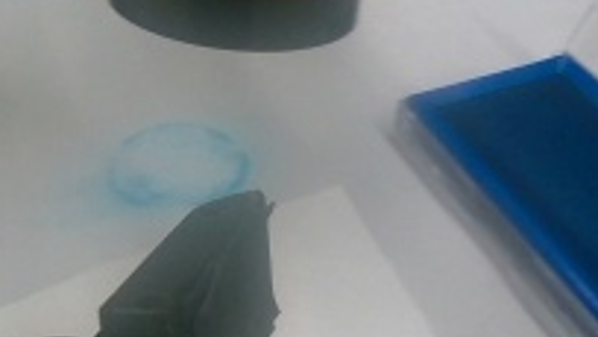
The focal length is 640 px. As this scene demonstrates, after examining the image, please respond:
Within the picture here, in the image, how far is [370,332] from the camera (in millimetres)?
188

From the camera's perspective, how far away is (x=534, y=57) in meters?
0.296

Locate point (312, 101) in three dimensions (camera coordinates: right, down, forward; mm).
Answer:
(7, -28, 269)

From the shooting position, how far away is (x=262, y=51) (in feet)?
0.414

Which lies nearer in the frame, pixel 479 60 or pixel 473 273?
pixel 473 273

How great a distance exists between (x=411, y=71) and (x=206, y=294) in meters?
0.228

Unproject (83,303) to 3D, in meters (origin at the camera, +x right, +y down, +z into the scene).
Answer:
(-0.062, 0.040, 0.199)

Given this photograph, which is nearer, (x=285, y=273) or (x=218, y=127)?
(x=285, y=273)

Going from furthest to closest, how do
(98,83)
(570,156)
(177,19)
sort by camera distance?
(98,83) → (570,156) → (177,19)

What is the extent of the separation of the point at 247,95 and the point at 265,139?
0.028m

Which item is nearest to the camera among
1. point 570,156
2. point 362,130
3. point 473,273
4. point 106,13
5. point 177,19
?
point 177,19

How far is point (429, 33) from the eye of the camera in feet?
1.008

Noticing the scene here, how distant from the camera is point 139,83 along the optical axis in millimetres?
277

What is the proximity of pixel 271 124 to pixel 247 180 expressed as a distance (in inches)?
1.26

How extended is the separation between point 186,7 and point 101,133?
14.3 cm

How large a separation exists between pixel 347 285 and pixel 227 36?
0.102 meters

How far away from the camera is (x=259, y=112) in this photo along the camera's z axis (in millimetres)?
264

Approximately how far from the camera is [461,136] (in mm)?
231

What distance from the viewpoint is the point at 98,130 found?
256 millimetres

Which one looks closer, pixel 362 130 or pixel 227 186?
pixel 227 186

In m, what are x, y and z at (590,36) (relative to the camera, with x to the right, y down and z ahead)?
(0.148, -0.068, 0.309)

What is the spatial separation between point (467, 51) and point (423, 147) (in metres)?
0.082

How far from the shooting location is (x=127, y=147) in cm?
24.9
